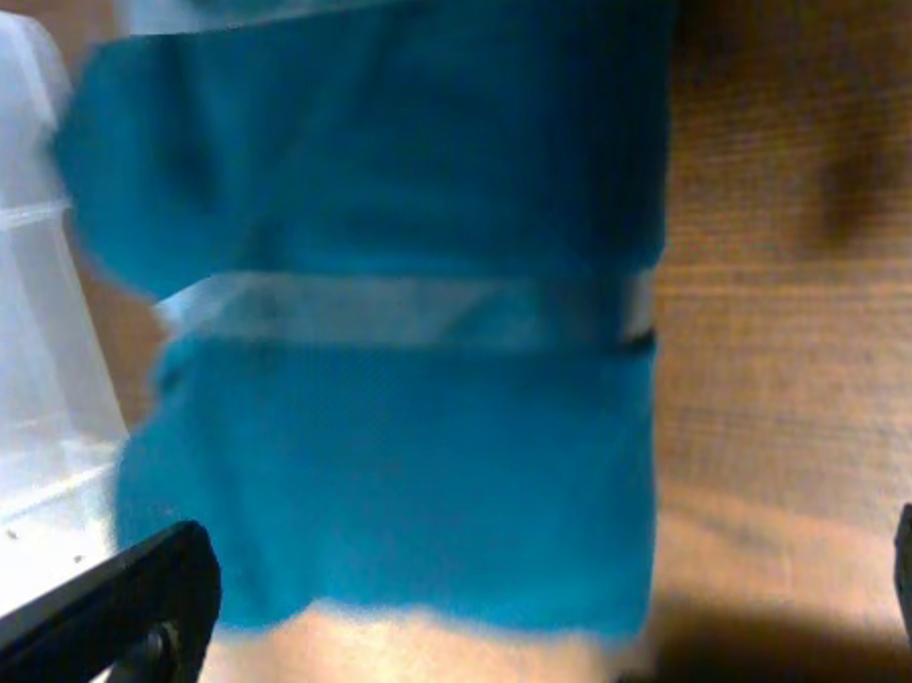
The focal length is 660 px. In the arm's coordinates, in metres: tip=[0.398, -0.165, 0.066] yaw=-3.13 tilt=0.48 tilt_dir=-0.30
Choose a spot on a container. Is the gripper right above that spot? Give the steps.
Container: at (5, 428)
Going straight down, the gripper lands at: (610, 454)
Gap right in the picture ≈ -0.355 m
Gap up in the picture ≈ -0.097 m (as if seen from straight overhead; perspective puts the point's pixel above the landing spot)
Picture right, in the arm's axes = (cos(yaw), sin(yaw)) = (cos(-3.13), sin(-3.13)) = (-1.000, -0.012)
Picture up, in the arm's axes = (-sin(yaw), cos(yaw)) = (0.012, -1.000)
Move = gap right × picture right + gap up × picture up = -0.355 × (-1.000, -0.012) + (-0.097) × (0.012, -1.000) = (0.354, 0.101) m
Goal = tip + move = (0.398, -0.165) + (0.354, 0.101) = (0.752, -0.064) m
Length of the move = √(0.354² + 0.101²) = 0.368 m
Lined up (within 0.02 m)? 0.368 ≥ 0.02, so no
